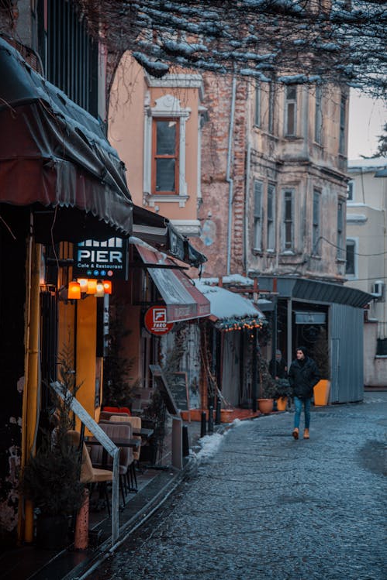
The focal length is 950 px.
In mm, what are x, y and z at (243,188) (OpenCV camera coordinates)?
(1634, -3345, 31205)

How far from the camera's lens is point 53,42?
11.9 metres

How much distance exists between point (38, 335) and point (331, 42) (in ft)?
14.4

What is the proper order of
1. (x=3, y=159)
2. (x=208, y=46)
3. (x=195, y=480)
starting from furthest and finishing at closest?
(x=195, y=480) > (x=208, y=46) > (x=3, y=159)

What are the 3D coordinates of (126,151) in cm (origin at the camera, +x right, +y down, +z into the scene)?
(-159, -332, 2266)

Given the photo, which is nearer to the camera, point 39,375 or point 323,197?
point 39,375

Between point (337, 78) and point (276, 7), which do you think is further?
point (337, 78)

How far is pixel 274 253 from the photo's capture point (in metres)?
33.9

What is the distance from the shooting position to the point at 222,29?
33.0 ft

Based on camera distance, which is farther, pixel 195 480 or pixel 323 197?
pixel 323 197

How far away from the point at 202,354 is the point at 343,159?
52.0ft

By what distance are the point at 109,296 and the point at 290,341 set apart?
14.3 meters

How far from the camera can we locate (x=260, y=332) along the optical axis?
100.0 feet

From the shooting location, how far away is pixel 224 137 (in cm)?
3102

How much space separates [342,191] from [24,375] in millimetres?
30615

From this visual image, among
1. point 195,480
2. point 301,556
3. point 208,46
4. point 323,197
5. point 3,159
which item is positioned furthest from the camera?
point 323,197

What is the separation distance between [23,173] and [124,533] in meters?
4.43

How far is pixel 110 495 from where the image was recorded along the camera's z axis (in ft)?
38.9

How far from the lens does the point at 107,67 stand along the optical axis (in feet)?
54.9

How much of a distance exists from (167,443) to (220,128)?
50.3ft

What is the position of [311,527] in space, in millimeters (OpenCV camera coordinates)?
(1255, 2536, 10093)

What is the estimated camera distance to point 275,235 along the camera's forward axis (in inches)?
1339

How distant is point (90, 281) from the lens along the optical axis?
13.1 meters
